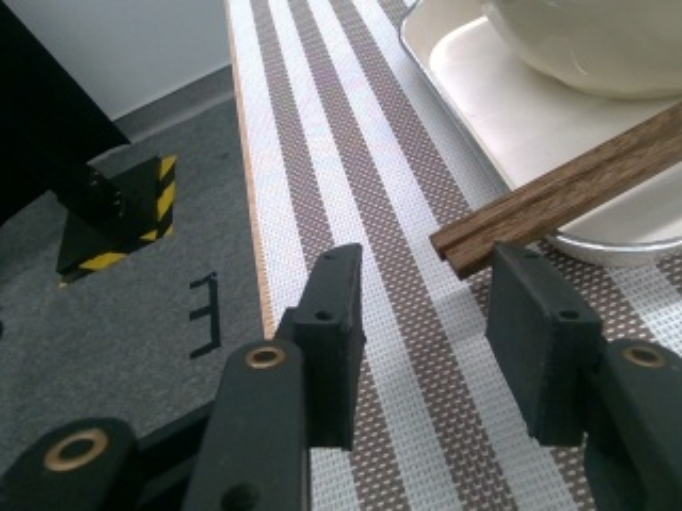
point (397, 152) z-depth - 17 centimeters
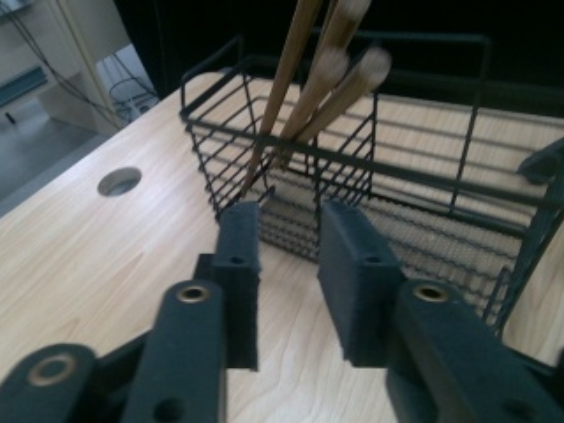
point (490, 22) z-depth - 101 centimeters
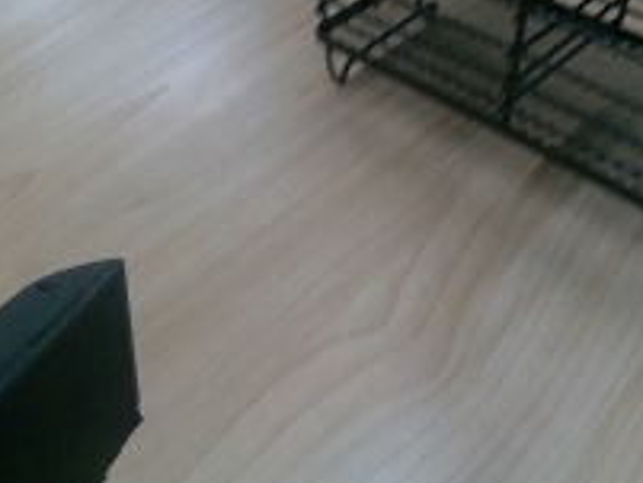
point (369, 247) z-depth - 25 centimeters
